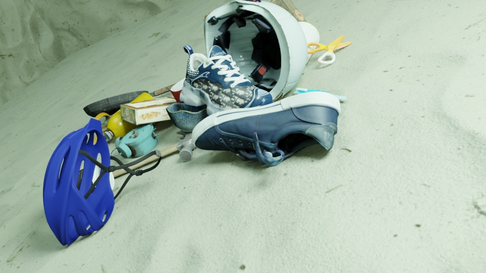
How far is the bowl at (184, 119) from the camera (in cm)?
107.0
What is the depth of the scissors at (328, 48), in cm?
110.2
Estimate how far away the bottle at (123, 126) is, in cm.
133.4
